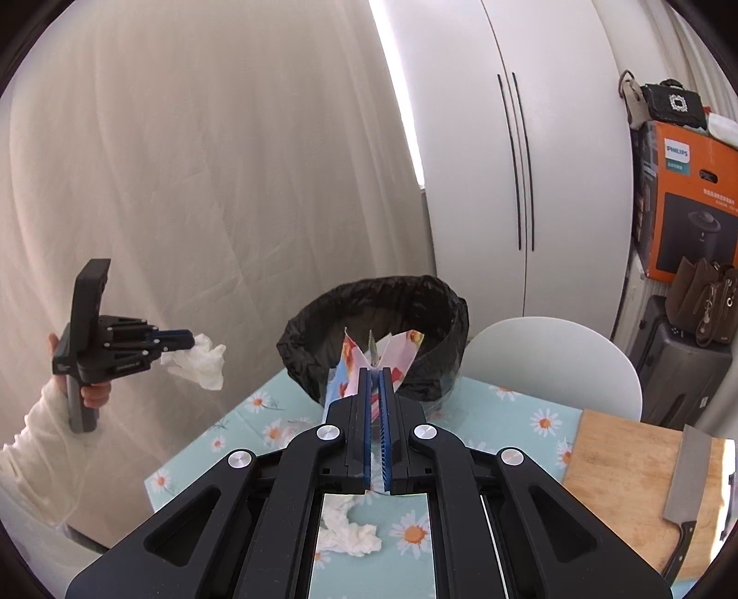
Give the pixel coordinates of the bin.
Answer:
[377, 330]

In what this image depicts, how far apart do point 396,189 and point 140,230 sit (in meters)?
1.006

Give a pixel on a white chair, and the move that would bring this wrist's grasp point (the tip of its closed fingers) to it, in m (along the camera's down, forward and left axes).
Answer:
[554, 364], offset (0.070, 0.306, -0.342)

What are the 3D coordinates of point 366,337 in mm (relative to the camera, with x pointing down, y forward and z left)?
(57, 531, 2)

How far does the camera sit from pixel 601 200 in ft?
2.567

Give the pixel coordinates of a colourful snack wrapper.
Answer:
[392,353]

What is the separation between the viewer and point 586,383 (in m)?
0.376

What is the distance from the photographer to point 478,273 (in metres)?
1.376

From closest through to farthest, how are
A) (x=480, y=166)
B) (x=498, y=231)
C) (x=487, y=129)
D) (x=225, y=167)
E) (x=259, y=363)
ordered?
1. (x=225, y=167)
2. (x=259, y=363)
3. (x=487, y=129)
4. (x=480, y=166)
5. (x=498, y=231)

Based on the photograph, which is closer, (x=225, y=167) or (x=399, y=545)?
(x=399, y=545)

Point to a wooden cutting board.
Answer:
(641, 479)

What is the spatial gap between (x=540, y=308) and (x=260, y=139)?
4.493 feet

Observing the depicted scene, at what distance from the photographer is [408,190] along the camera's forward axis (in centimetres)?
123.7

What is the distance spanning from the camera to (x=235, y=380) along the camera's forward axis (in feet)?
2.478

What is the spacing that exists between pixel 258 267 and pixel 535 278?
117.2 centimetres

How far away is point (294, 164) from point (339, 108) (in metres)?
0.305

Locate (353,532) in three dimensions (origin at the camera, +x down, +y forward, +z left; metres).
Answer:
(0.281, 0.269, 0.018)

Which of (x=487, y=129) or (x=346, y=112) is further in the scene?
(x=487, y=129)

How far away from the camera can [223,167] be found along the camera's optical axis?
609 millimetres

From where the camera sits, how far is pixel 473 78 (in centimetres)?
83.7

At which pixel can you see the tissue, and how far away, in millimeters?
(201, 364), 288 millimeters

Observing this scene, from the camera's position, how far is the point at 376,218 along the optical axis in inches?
42.65

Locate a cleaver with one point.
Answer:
(687,479)
